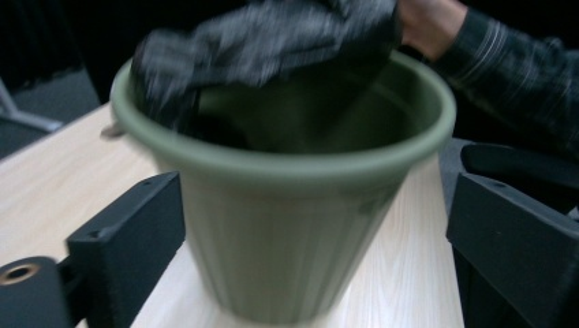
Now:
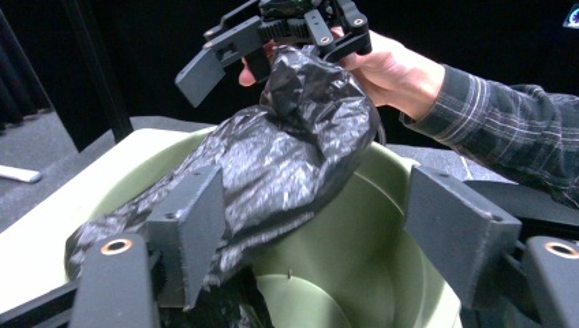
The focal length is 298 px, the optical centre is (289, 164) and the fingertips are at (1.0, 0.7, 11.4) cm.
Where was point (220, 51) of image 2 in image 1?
out of view
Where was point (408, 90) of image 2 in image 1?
[432, 26]
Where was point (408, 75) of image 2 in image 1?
[433, 9]
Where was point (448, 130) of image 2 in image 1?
[463, 70]
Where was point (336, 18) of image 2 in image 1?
out of view
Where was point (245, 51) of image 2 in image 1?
out of view
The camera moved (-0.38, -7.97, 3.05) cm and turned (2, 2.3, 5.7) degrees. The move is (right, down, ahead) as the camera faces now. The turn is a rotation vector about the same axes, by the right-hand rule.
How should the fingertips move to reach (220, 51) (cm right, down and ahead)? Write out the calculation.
Match in image 1: out of view, so can't triangulate
Depth by eye ≈ 22.1 cm
Right of the camera = (x − centre x) × depth ÷ focal length = (220 − 289) × 22.1 ÷ 298 = -5.1 cm
Down from the camera = (y − centre y) × depth ÷ focal length = (51 − 164) × 22.1 ÷ 298 = -8.4 cm
From the fingertips = (right, down, depth) − fingertips = (-5.1, -8.4, 22.1) − (1.0, 0.7, 11.4) = (-6.1, -9.1, 10.7) cm
Between the fingers? no
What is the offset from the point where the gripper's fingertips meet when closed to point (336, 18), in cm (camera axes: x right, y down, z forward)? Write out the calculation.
Match in image 1: out of view, so can't triangulate
Depth by eye ≈ 21.0 cm
Right of the camera = (x − centre x) × depth ÷ focal length = (336 − 289) × 21.0 ÷ 298 = 3.3 cm
Down from the camera = (y − centre y) × depth ÷ focal length = (18 − 164) × 21.0 ÷ 298 = -10.3 cm
From the fingertips = (right, down, depth) − fingertips = (3.3, -10.3, 21.0) − (1.0, 0.7, 11.4) = (2.3, -11.0, 9.6) cm
Between the fingers? no
